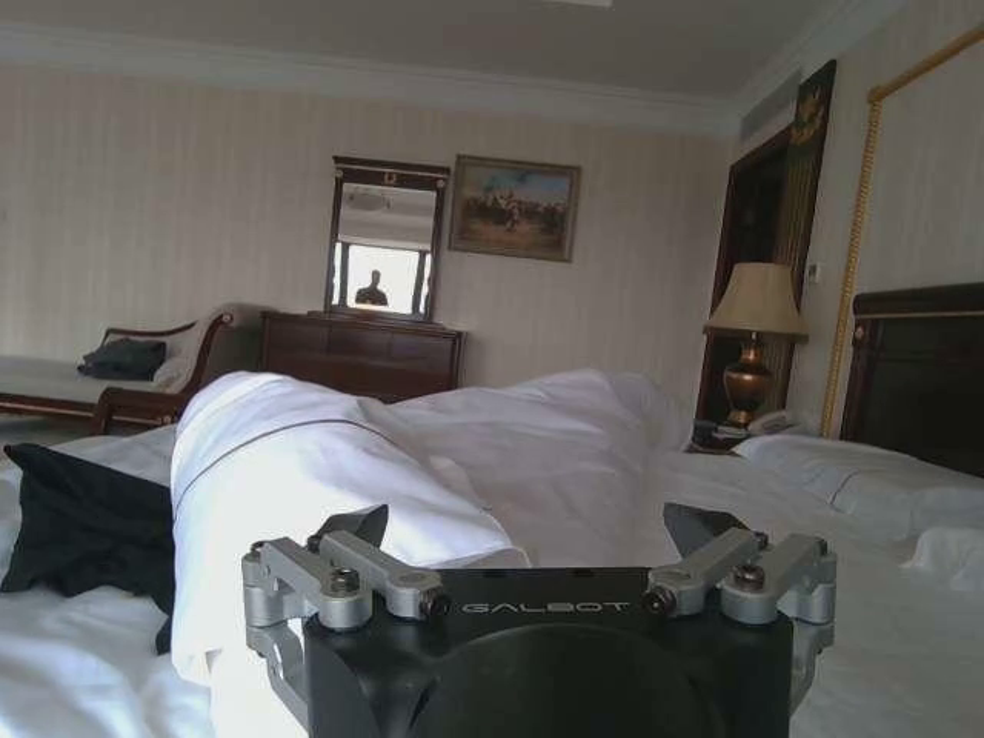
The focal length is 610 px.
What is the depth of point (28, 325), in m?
3.931
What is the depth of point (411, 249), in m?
3.840
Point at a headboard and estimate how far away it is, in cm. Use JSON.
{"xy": [914, 400], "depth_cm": 185.1}
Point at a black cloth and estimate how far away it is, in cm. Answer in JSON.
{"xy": [97, 521], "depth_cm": 68.4}
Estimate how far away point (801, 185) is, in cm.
278.6
